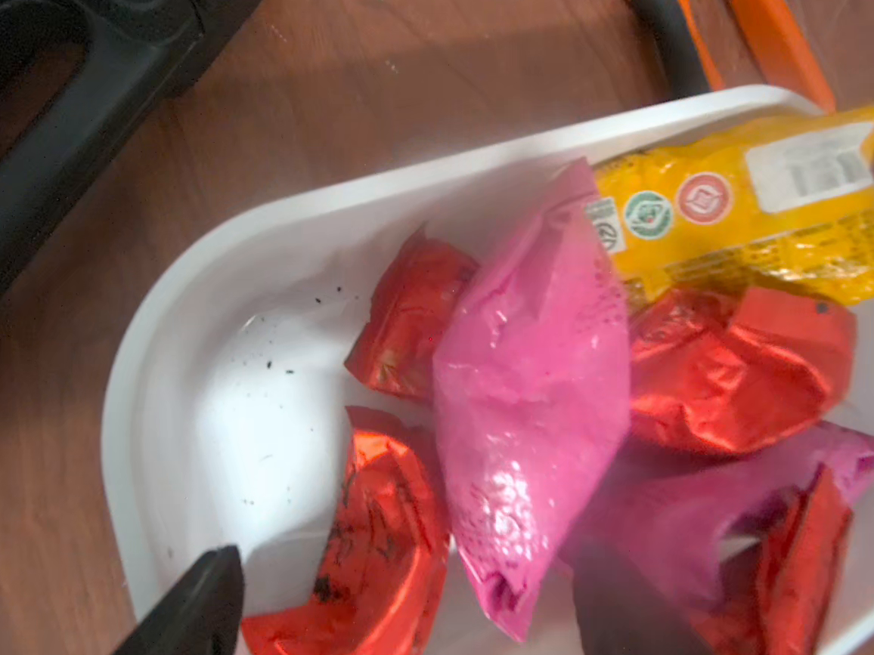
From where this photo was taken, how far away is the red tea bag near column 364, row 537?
Around 0.155 meters.
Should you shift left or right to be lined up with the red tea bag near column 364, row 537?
Left, as far as I can tell.
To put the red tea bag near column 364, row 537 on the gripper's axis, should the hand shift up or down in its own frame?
You'd move down.
